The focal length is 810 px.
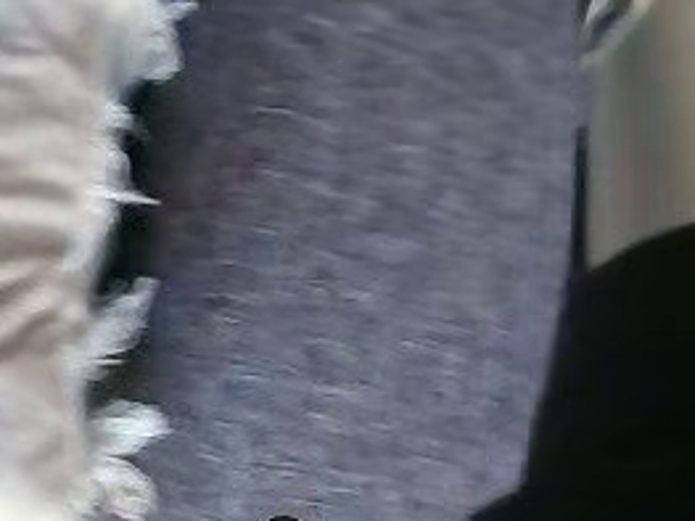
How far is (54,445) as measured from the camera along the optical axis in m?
0.266

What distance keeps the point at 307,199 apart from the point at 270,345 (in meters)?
0.056

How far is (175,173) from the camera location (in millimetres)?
324

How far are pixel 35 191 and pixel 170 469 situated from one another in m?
0.114

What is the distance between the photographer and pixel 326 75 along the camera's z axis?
12.54 inches

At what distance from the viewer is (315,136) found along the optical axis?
0.315m

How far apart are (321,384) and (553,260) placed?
143 mm

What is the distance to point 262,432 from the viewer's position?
295 mm

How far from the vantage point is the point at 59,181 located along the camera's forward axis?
0.928 feet

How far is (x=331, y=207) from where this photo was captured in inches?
12.39

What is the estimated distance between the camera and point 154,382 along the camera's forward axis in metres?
0.306

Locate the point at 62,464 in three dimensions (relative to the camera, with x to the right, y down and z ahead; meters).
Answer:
(-0.099, 0.071, 0.266)

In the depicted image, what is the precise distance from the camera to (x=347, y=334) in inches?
12.33

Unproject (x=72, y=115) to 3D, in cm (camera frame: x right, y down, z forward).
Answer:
(-9.8, -5.1, 28.8)

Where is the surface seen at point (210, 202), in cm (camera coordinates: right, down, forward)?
(-5.4, -2.2, 31.7)
